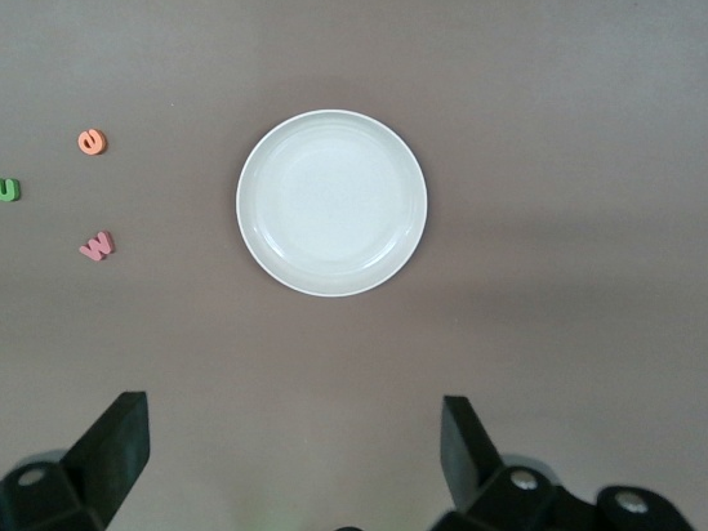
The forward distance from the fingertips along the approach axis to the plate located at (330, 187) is 37.9 centimeters.
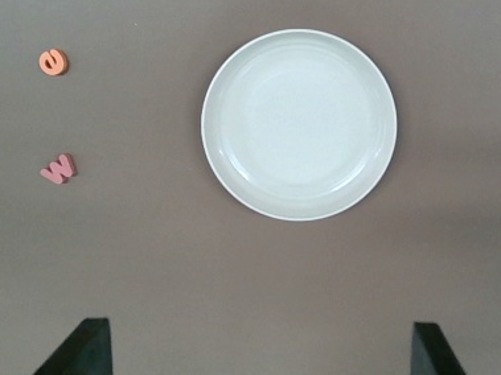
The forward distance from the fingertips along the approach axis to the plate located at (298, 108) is 37.9 centimeters.
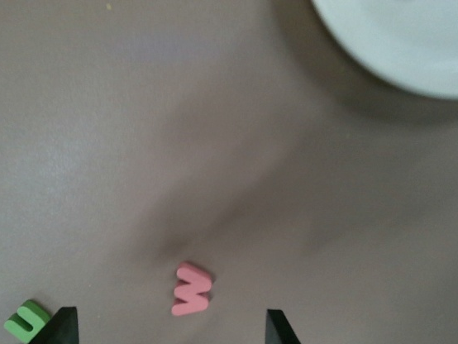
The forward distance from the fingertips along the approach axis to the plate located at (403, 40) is 3.2 centimeters.
